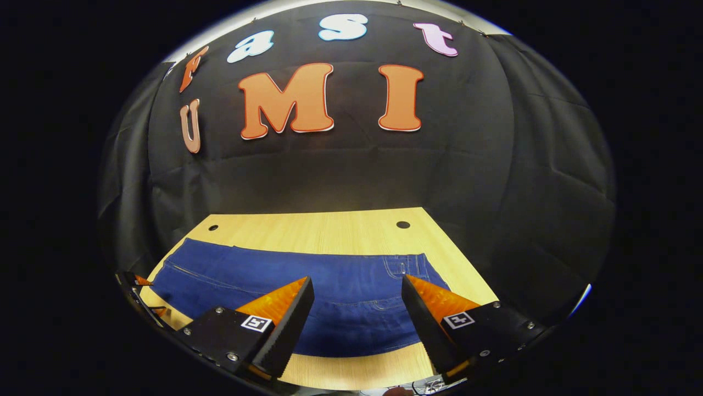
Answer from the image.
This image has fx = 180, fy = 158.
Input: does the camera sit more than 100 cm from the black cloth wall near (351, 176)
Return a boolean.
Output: false
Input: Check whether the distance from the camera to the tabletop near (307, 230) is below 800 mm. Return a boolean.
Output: true
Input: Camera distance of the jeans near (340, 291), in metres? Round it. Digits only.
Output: 0.34
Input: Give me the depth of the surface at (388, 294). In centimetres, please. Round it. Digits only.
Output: 32
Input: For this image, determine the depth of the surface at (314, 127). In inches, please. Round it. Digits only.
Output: 20
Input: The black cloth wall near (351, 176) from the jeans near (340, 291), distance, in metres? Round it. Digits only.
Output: 0.43
